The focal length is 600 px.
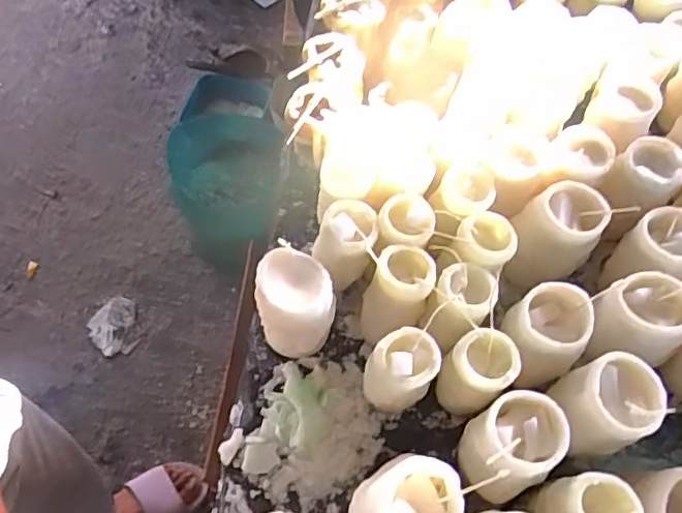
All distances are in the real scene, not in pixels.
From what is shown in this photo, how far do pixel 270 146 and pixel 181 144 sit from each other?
18.6 cm

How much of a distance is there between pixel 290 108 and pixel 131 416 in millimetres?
825

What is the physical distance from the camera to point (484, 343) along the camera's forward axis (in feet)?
1.626

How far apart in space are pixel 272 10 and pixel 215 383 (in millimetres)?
1003

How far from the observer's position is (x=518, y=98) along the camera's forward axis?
778mm

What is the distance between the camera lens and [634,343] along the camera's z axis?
0.518m

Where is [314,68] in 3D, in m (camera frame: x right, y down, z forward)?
(-0.029, -0.206, 0.661)

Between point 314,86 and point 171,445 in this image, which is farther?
point 171,445

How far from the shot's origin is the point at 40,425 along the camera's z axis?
2.055ft

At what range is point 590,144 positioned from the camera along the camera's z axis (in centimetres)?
60.0

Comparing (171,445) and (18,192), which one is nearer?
(171,445)

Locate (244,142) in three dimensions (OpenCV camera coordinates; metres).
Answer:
(-0.204, -0.241, 1.272)

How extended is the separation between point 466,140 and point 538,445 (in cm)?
35.6

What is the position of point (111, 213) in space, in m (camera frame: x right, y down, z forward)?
(-0.531, -0.099, 1.388)

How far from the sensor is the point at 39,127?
1464 millimetres

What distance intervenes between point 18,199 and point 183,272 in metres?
0.428

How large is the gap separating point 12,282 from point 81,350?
0.739ft

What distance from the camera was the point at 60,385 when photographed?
120.5 cm

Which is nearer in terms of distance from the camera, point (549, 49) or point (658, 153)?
point (658, 153)

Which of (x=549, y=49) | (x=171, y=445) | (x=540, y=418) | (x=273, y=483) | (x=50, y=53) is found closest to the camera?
(x=540, y=418)

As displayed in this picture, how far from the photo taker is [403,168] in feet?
2.074

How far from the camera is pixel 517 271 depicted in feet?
1.991

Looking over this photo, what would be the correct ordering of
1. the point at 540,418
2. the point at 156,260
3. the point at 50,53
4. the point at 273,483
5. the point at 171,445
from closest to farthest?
the point at 540,418 → the point at 273,483 → the point at 171,445 → the point at 156,260 → the point at 50,53
